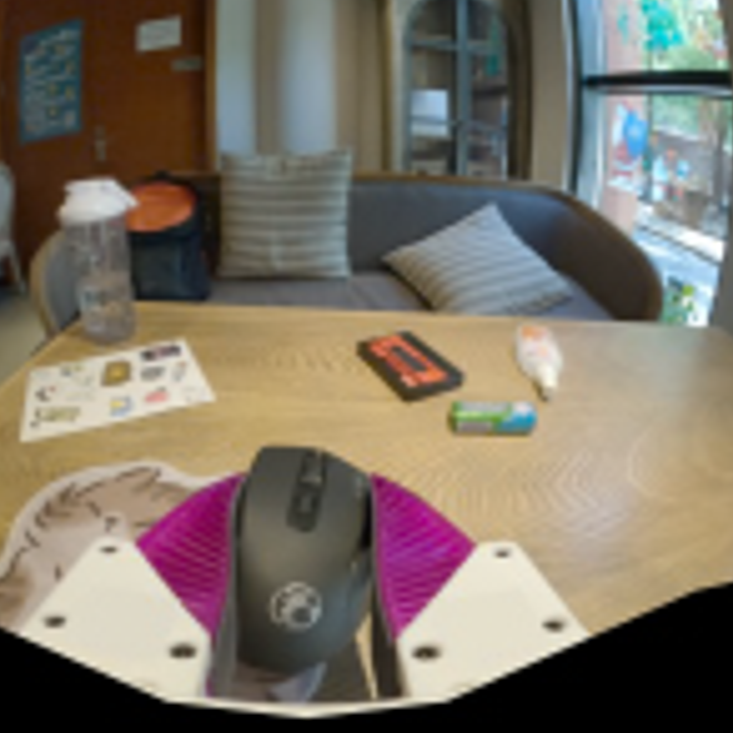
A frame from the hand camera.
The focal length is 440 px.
Question: Say the depth of the spot at pixel 223,258. Round it.
Answer: ~136 cm

Question: Which has the larger depth value, the spot at pixel 539,499 or the spot at pixel 469,133?
Answer: the spot at pixel 469,133

Question: Need the closer of the spot at pixel 97,308 and the spot at pixel 369,198 to the camera.
Answer: the spot at pixel 97,308

Question: What distance is the spot at pixel 459,107 from the camera at? Round it.
Answer: ~213 cm

Question: What's the distance from my viewpoint to the spot at pixel 615,107? Round it.
Answer: ~161 cm

